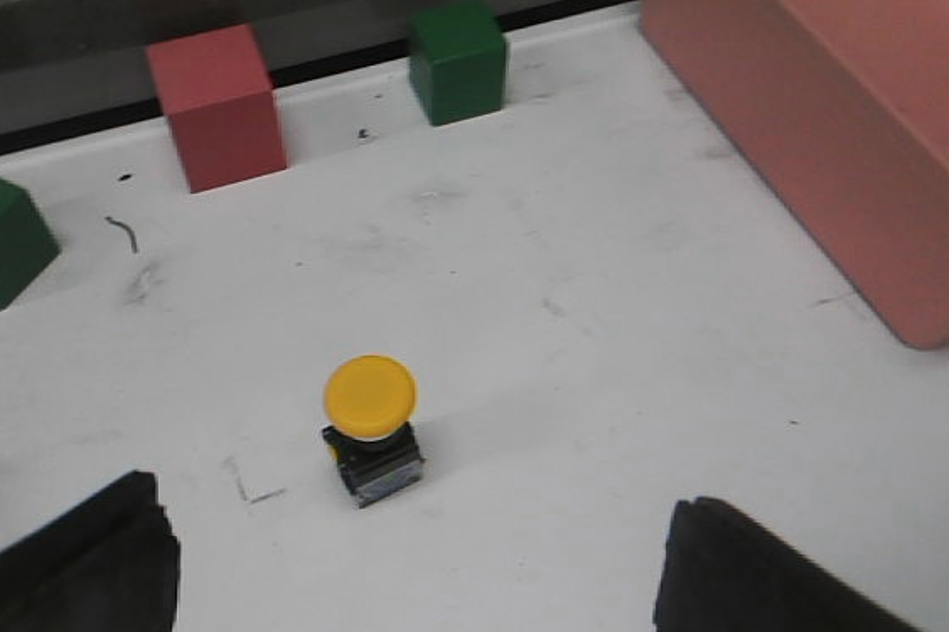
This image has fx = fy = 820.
Is there more horizontal room between the pink cube at x=214, y=88 and the left edge of the photo than between it and the right edge?
Answer:
No.
If motion from the pink cube at x=214, y=88's position to the yellow-capped button at x=371, y=393's position continued one more equal step, would it end up to the left or right of the yellow-capped button at x=371, y=393?
Answer:
Right.
